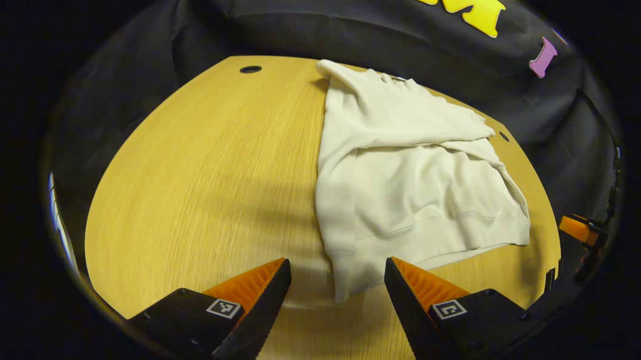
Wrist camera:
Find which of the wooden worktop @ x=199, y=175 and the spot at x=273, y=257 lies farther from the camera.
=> The wooden worktop @ x=199, y=175.
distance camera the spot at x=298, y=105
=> Around 286 mm.
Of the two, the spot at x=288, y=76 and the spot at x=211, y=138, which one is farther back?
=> The spot at x=288, y=76.
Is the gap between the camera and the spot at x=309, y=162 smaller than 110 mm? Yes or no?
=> No.
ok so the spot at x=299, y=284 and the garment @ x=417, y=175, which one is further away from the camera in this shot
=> The garment @ x=417, y=175.
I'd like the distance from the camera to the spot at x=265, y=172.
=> Around 202 mm.
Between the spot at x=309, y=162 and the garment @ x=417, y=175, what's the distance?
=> Around 132 mm.
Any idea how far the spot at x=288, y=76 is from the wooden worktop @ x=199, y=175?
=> Around 304 mm.
